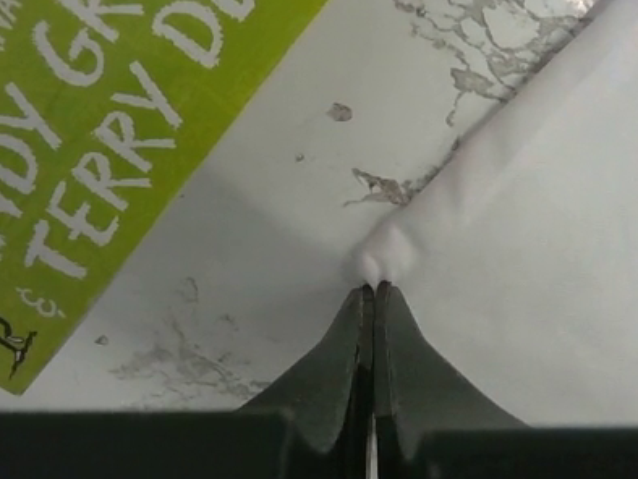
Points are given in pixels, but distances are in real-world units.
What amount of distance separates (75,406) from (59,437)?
143mm

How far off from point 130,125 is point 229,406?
0.310ft

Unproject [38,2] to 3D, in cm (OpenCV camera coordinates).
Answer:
(-3.7, -3.1, 8.7)

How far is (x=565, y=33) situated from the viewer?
0.13m

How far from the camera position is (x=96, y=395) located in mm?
165

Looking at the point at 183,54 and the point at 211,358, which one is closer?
the point at 183,54

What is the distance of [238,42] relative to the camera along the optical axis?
0.09 metres

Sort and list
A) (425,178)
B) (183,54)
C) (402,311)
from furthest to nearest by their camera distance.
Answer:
(425,178), (402,311), (183,54)

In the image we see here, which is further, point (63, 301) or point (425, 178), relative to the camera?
point (425, 178)

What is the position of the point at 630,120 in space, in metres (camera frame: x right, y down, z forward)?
(0.071, -0.027, 0.137)

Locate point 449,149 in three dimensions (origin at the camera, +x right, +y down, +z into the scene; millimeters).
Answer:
(30, -20, 141)

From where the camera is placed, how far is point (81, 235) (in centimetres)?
9.8

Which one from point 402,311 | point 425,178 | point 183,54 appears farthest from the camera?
point 425,178

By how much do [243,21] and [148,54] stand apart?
0.55 inches

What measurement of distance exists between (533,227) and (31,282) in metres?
0.11

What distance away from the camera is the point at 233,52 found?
8.7 cm

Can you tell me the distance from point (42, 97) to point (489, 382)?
12.3 centimetres

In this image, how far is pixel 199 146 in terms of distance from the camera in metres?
0.09

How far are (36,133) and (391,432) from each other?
64mm

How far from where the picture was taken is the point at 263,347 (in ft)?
0.52

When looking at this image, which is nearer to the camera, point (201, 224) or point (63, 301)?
point (63, 301)

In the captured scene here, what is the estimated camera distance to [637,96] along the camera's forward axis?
0.14 metres

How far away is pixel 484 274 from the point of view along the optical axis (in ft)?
0.50
